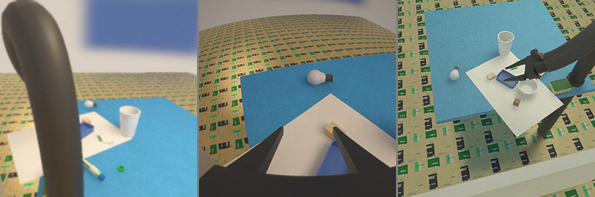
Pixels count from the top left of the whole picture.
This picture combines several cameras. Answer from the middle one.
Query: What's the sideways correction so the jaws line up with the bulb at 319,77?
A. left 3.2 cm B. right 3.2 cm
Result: B
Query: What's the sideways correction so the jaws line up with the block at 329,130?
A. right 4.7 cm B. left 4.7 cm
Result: A
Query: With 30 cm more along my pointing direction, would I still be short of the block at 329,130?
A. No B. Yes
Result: A
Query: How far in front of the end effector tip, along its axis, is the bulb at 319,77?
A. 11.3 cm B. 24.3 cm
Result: B
